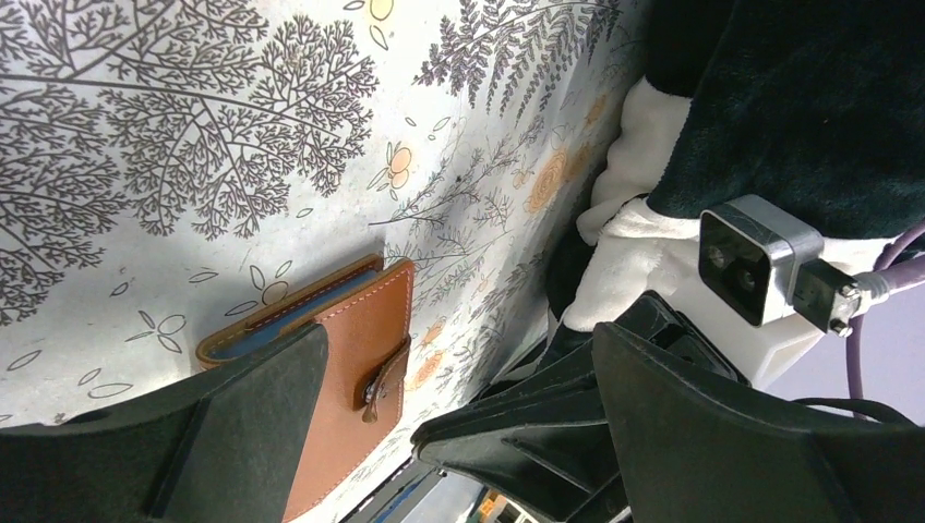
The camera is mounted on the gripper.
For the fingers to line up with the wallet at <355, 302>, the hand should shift 35 millimeters left.
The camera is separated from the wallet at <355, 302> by 159 millimeters.
